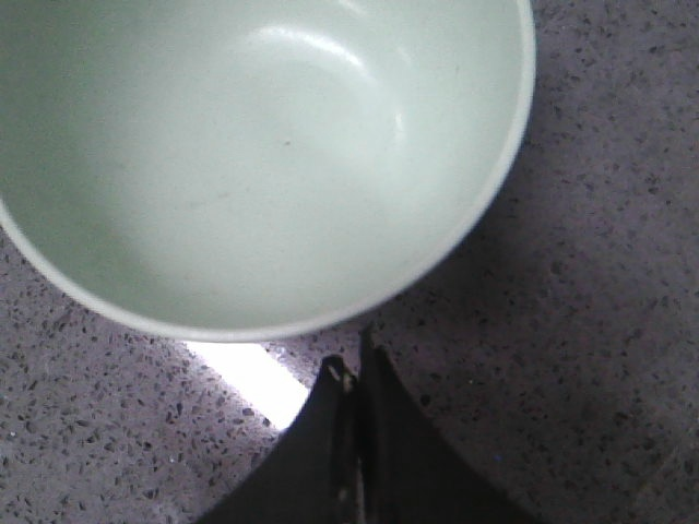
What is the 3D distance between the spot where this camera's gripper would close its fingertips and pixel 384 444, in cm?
3.9

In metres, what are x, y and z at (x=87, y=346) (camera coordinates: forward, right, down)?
(0.172, -0.082, 0.031)

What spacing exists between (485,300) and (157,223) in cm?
10.0

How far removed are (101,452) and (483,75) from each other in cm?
15.4

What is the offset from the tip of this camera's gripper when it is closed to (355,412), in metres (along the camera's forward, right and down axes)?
(-0.023, -0.001, -0.004)

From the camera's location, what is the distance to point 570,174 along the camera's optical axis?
0.563ft

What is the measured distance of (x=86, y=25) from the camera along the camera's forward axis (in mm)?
152

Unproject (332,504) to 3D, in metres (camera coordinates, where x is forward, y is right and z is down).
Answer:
(0.064, -0.002, 0.030)

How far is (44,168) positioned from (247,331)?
71 mm

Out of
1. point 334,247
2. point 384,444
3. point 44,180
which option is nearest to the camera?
point 384,444

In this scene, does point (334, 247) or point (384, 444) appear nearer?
point (384, 444)

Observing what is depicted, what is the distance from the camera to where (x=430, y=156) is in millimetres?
152

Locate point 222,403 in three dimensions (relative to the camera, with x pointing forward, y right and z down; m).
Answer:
(0.166, -0.038, 0.047)

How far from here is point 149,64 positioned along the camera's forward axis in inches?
6.48

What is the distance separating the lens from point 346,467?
77mm

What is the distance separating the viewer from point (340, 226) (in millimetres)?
162

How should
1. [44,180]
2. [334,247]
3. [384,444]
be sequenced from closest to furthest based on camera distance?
[384,444] < [44,180] < [334,247]

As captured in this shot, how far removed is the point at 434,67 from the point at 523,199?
0.051 metres

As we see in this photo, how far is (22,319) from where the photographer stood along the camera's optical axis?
0.577 ft

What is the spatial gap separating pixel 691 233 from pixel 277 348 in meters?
0.132

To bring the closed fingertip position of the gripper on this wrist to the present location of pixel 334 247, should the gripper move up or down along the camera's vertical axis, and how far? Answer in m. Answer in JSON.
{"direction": "up", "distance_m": 0.033}

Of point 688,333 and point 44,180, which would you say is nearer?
point 44,180

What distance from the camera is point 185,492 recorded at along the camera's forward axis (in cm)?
16.2

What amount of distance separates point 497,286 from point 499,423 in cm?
4.0

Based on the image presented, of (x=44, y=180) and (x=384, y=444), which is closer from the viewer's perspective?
(x=384, y=444)

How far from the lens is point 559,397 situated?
0.159 m

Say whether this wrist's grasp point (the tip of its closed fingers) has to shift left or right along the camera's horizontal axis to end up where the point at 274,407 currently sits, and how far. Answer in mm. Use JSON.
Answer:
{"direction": "left", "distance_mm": 25}
